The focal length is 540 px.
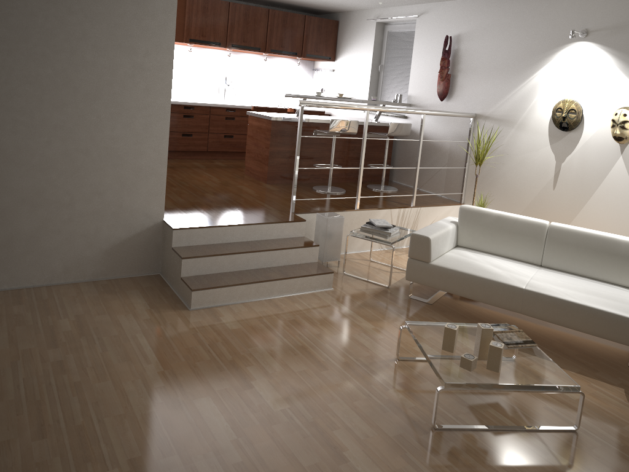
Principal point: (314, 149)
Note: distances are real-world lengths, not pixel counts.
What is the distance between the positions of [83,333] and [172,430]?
1.13 metres

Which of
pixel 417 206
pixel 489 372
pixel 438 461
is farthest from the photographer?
pixel 417 206

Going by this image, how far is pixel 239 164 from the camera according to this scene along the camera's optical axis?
751 cm

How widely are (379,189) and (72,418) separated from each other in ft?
14.8

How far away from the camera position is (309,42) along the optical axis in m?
8.22

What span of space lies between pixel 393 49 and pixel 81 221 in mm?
4941

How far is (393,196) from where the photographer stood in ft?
20.4

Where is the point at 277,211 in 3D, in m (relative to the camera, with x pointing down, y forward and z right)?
(0.57, 5.03, -0.34)

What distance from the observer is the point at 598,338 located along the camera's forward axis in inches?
156

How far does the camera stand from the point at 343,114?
27.3ft

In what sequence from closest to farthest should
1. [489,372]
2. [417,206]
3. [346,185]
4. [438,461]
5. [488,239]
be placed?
1. [438,461]
2. [489,372]
3. [488,239]
4. [417,206]
5. [346,185]

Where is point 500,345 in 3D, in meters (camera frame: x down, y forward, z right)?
(1.03, 2.84, 0.98)

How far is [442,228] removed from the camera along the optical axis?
443 centimetres

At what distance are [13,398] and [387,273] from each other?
3.16 m

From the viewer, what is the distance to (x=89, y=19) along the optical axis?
12.6 feet

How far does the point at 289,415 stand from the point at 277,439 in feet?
0.66

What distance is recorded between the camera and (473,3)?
6.16 meters

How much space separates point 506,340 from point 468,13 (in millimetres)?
4155

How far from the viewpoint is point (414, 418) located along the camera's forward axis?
277cm

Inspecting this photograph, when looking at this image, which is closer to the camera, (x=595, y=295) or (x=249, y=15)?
(x=595, y=295)

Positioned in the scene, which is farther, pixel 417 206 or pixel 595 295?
pixel 417 206

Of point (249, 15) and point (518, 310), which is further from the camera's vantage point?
point (249, 15)

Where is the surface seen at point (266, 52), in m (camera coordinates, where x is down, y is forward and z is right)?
(-1.42, 7.87, -0.71)
